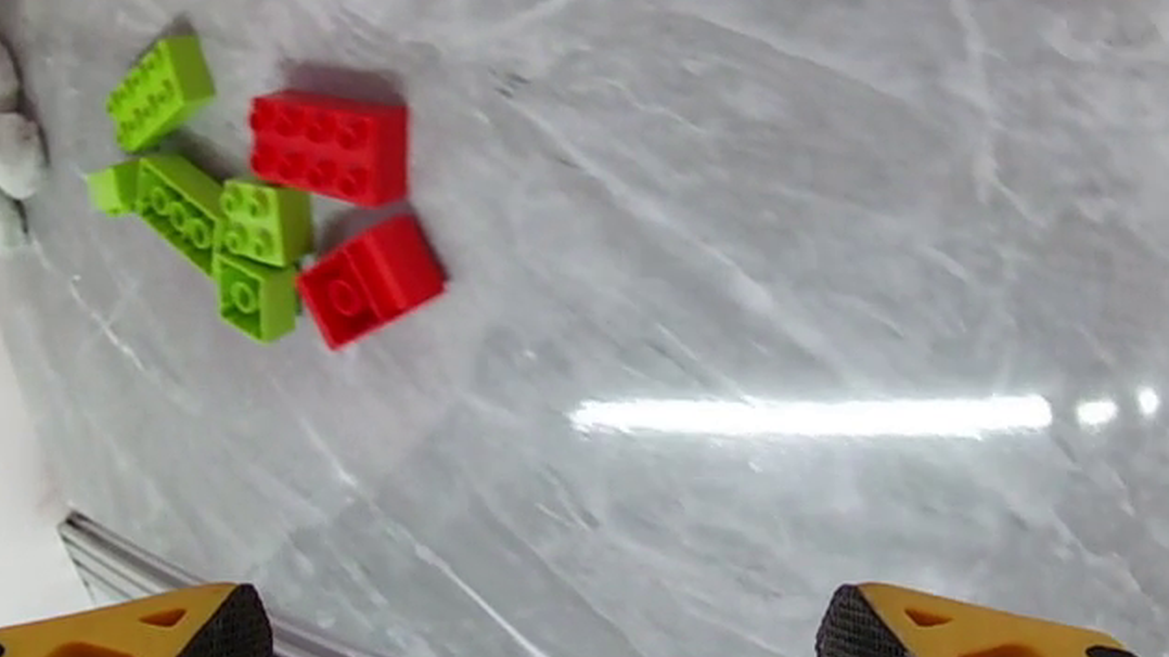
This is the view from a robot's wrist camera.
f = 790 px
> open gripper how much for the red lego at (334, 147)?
About 1.3 in
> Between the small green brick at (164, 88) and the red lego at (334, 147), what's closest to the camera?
The red lego
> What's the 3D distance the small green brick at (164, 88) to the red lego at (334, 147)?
About 4.1 in
